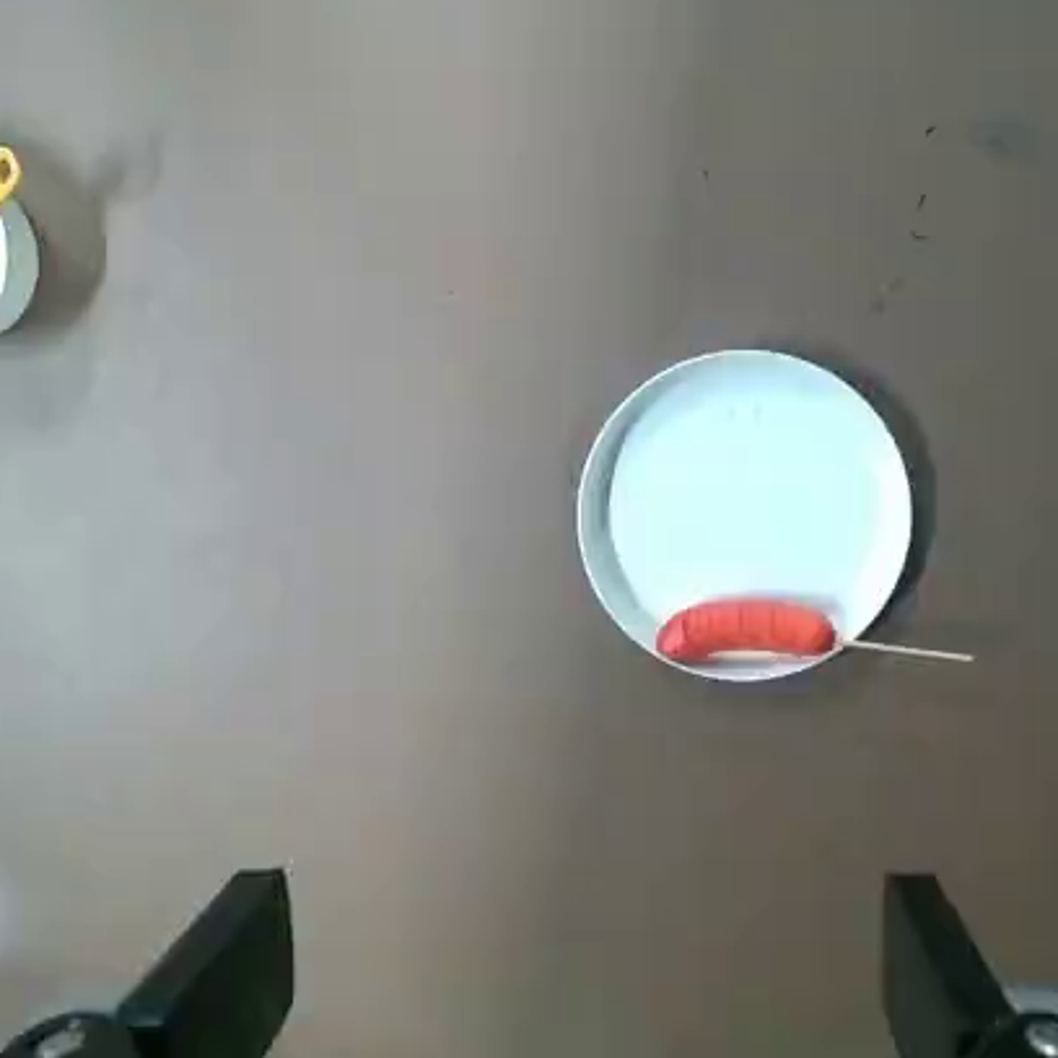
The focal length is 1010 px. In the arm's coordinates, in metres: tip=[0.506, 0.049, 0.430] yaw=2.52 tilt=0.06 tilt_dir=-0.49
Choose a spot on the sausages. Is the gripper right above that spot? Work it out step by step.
Sausages: pixel (750, 628)
Going straight down, the gripper lands at: (682, 535)
Offset right in the image: about 0.038 m
Offset up in the image: about -0.049 m
Image right, in the arm's axes = (cos(yaw), sin(yaw)) = (cos(2.52), sin(2.52)) = (-0.813, 0.582)
Image up, in the arm's axes = (-sin(yaw), cos(yaw)) = (-0.582, -0.813)
Move = offset right * image right + offset up * image up = 0.038 * (-0.813, 0.582) + (-0.049) * (-0.582, -0.813) = (-0.002, 0.062) m
Goal = tip + move = (0.506, 0.049) + (-0.002, 0.062) = (0.504, 0.111) m
Distance to move = sqrt((-0.002)^2 + 0.062^2) = 0.062 m
Lined up (within 0.02 m)? 0.062 >= 0.02, so no
